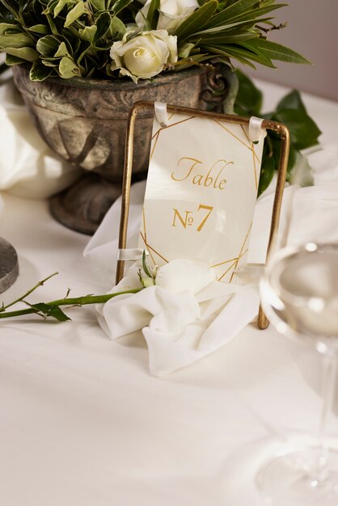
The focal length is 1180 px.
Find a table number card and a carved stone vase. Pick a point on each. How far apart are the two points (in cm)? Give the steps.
Table number card: at (200, 192), depth ≈ 109.7 cm
Carved stone vase: at (105, 127), depth ≈ 117.1 cm
Difference in the image plane ≈ 11.6 cm
Depth difference = 117.1 - 109.7 = 7.4 cm
Straight-line distance = sqrt(difference in the image plane^2 + depth difference^2) = sqrt(11.6^2 + 7.4^2) = 13.8 cm
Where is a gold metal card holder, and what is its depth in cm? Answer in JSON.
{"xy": [211, 115], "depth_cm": 107.8}
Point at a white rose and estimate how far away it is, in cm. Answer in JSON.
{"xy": [144, 54], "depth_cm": 108.5}
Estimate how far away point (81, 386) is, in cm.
102.3
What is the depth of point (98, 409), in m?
1.000
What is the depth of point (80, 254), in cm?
123.6
